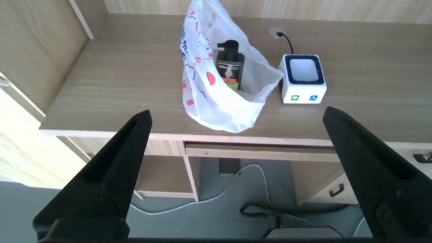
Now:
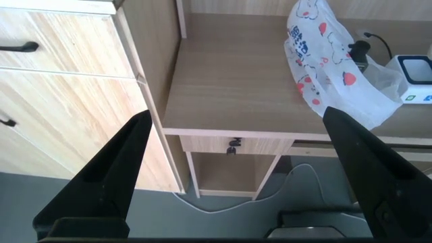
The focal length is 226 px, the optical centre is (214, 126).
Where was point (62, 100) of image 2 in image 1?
out of view
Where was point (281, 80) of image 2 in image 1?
[175, 81]
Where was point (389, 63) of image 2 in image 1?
[280, 63]
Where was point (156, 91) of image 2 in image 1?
[39, 92]
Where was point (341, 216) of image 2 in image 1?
[286, 217]
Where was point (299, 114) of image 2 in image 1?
[180, 114]
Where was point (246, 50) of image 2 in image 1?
[150, 51]
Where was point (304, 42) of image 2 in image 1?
[184, 41]
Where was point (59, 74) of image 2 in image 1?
out of view
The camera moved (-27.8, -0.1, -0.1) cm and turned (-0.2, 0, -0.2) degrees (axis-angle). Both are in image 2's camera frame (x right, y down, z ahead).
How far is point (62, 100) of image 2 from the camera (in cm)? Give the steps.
In image 1: out of view, so can't triangulate
Depth ≈ 52.3 cm
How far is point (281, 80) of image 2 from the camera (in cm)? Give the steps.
In image 1: (175, 81)
Lens distortion: small
Without the rotation = (175, 81) rotated by (0.2, 0, 0.2) degrees = (175, 80)
Disparity in x = 175 − 281 = -106 px
Pixels from centre = 175 − 214 = -39 px
Depth = (focal length × move right − pixels from centre × move ahead) / disparity = (226 × (-27.8) − (-39) × (-0.1)) / (-106) = (-6282.8 − 3.9) / (-106) = -6286.7 / (-106) = 59.3 cm
